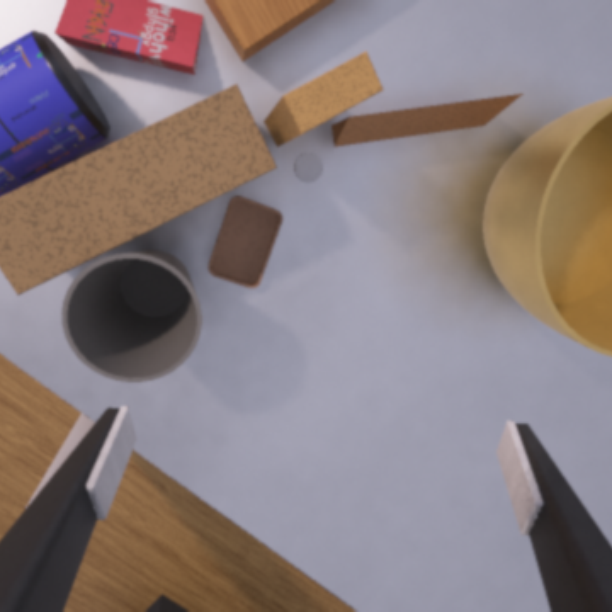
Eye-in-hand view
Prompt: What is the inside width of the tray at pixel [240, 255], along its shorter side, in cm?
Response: 3.9

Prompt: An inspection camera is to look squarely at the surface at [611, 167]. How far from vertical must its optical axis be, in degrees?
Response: 0

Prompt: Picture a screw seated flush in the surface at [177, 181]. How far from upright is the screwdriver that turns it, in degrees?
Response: 0

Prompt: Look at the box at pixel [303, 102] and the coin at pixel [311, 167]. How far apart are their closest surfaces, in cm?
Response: 1.3

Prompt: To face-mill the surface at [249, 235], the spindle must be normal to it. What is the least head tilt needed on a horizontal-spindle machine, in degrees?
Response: 90

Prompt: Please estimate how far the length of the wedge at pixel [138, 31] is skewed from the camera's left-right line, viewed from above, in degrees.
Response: 11

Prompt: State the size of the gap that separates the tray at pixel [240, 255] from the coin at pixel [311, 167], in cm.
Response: 3.0

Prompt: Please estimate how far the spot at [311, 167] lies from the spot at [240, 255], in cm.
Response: 9.2

